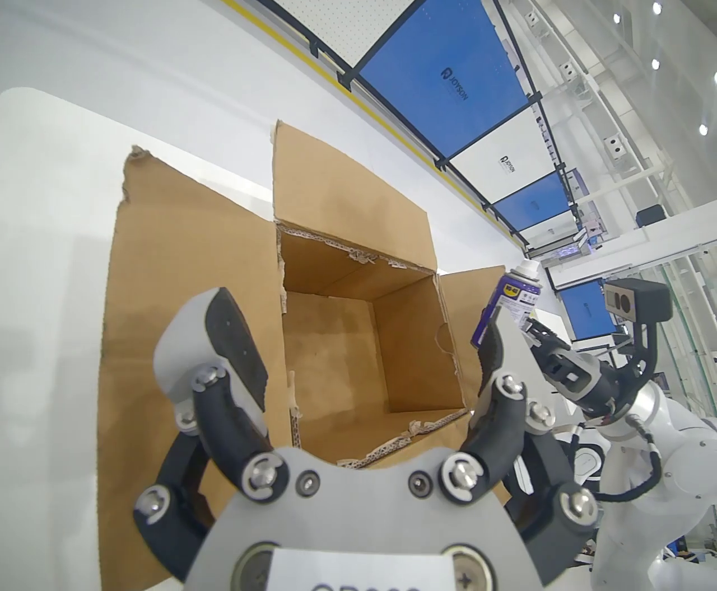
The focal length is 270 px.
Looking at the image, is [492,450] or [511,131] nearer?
[492,450]

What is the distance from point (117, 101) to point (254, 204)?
1.00 metres

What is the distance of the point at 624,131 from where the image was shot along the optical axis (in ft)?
13.92

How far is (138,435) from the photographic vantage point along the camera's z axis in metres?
0.12

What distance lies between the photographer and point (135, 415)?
0.396 ft

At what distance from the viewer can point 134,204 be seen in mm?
138

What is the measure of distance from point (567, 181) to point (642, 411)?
440.8cm

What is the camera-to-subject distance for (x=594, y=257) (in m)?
4.88

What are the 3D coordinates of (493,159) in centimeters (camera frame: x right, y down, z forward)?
(147.8, -158.3, 304.1)

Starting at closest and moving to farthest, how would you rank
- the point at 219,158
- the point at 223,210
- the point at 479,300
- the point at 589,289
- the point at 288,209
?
the point at 223,210, the point at 288,209, the point at 479,300, the point at 219,158, the point at 589,289

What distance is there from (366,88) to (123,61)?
1.77 metres

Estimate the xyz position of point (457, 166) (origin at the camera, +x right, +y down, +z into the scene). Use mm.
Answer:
(1075, -1523, 3113)

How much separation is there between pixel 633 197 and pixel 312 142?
6539 millimetres

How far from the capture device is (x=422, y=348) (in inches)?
18.57

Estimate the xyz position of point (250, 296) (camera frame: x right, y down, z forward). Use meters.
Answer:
(-0.085, 0.001, 0.198)

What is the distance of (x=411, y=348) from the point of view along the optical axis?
19.09 inches

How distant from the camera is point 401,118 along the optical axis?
8.089 ft

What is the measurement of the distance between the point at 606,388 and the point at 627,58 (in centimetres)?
702.3

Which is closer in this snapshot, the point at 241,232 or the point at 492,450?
the point at 492,450

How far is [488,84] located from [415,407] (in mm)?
2848

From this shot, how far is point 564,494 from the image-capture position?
65mm

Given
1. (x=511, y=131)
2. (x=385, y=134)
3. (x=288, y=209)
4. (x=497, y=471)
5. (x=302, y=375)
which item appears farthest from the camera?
(x=511, y=131)

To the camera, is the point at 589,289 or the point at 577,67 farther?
the point at 589,289
